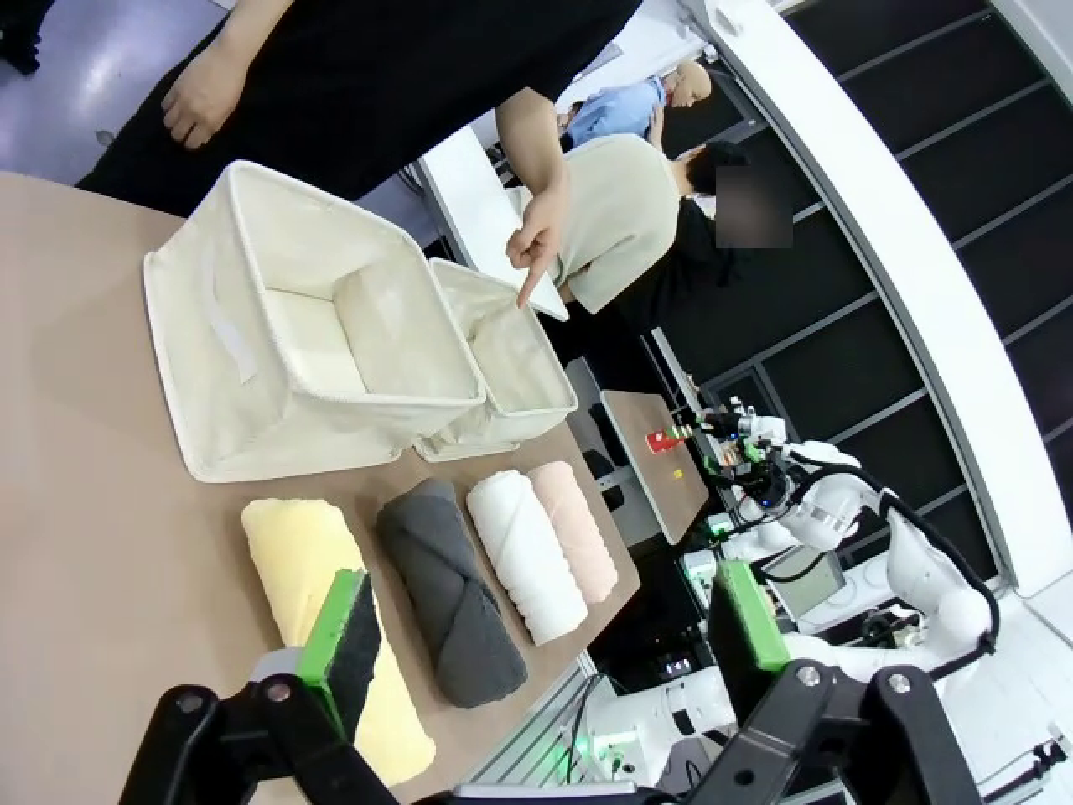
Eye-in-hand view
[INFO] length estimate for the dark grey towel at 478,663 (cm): 20.2
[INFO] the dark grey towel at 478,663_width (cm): 6.8
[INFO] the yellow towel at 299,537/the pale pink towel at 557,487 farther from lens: pale pink towel
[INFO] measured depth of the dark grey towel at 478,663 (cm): 50.3
